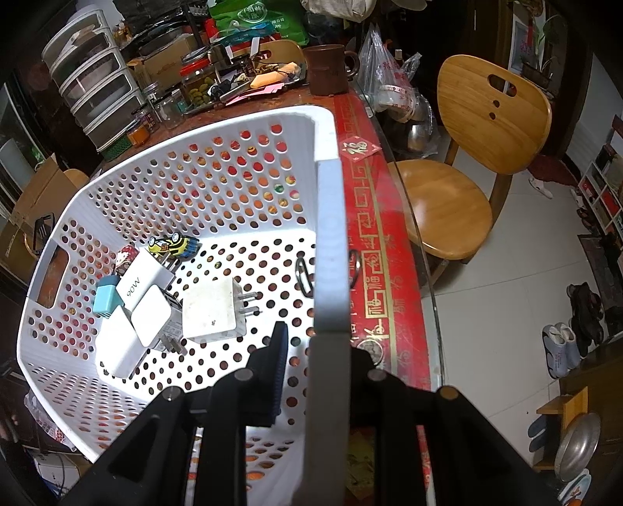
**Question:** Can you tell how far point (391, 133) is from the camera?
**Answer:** Estimated at 777 mm.

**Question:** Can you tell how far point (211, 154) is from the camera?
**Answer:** Estimated at 163 mm.

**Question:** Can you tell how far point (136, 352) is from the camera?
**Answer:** Estimated at 177 mm.

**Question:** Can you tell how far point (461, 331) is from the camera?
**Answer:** Estimated at 847 mm.

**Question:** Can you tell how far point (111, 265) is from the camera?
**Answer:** Estimated at 237 mm.

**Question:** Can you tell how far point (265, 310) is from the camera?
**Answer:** Estimated at 193 mm.

